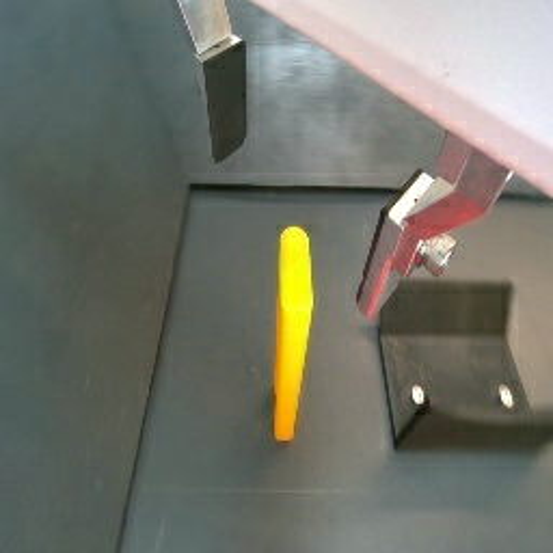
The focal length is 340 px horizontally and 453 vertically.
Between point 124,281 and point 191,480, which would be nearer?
point 191,480

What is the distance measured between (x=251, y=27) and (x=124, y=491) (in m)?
0.368

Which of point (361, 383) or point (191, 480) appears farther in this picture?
point (361, 383)

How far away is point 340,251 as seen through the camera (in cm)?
36.8

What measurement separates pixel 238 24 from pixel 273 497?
0.366 metres

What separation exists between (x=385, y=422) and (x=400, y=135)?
0.247 m

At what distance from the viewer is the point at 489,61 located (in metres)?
0.061

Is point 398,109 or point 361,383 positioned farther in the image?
point 398,109

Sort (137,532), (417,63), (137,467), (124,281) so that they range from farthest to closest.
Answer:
(124,281), (137,467), (137,532), (417,63)

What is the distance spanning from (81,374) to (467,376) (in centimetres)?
31.8

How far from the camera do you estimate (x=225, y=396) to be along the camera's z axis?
29.5 cm

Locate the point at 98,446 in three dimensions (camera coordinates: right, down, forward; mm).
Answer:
(-125, 92, 245)

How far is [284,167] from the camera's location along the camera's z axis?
1.307 ft

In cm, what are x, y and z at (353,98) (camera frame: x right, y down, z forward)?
(9.5, -15.6, 38.7)

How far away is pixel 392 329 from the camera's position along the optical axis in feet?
1.026

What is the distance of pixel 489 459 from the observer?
0.271 m

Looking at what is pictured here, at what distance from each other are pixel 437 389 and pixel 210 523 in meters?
0.204

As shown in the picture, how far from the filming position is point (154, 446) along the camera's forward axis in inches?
10.84

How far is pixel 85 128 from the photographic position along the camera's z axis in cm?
30.7

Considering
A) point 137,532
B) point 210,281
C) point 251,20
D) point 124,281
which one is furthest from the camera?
point 251,20

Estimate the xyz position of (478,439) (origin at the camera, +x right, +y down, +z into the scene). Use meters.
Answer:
(0.157, 0.091, 0.252)

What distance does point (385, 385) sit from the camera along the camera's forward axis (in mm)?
299

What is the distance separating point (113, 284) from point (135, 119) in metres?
0.149
